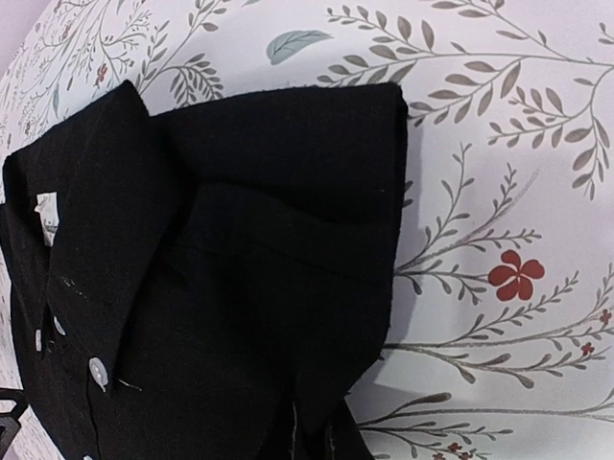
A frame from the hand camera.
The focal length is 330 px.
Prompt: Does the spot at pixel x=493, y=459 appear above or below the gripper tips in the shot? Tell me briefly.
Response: In the shot, the spot at pixel x=493, y=459 is below the gripper tips.

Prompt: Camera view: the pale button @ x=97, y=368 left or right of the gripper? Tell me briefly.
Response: Looks like left.

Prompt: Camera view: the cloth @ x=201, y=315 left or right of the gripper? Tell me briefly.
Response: Looks like left.

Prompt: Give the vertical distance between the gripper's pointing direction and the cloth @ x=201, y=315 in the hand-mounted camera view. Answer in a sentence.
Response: I'd say 2.4 cm up.

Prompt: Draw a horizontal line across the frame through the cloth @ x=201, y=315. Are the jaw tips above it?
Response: No.

